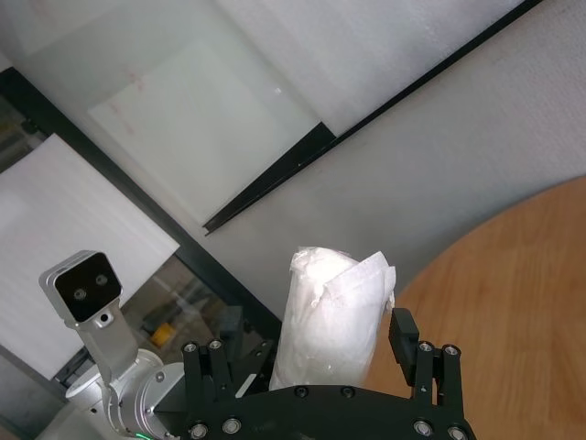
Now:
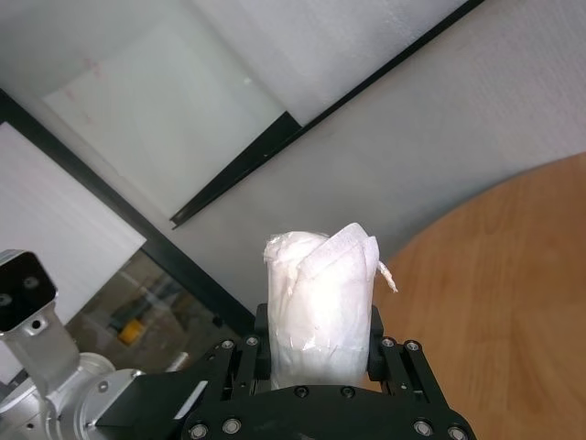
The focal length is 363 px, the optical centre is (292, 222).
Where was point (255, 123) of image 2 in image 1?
[290, 133]
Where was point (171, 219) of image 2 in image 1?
[204, 226]
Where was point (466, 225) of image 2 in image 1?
[503, 235]
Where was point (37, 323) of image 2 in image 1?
[104, 316]
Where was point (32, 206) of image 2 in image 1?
[75, 212]
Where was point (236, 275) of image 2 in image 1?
[266, 282]
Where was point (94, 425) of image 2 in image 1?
[152, 411]
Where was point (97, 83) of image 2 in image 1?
[140, 97]
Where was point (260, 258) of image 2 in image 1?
[288, 267]
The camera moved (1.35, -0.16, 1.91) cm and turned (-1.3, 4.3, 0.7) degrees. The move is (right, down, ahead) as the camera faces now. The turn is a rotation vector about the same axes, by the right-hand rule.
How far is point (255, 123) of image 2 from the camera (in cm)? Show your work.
Match in image 1: (290, 133)
Lens distortion: small
With the camera's turn undone = (290, 133) rotated by (1.3, -4.3, -0.7) degrees = (261, 124)
Shift in x = 261 - 255 = 6 px, too small to triangulate
Depth by eye: about 82.7 cm
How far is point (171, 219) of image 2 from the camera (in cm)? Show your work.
Match in image 1: (204, 226)
Lens distortion: small
With the camera's turn undone = (204, 226) rotated by (1.3, -4.3, -0.7) degrees = (175, 219)
Shift in x = 175 - 171 = 4 px, too small to triangulate
Depth by eye: about 182.5 cm
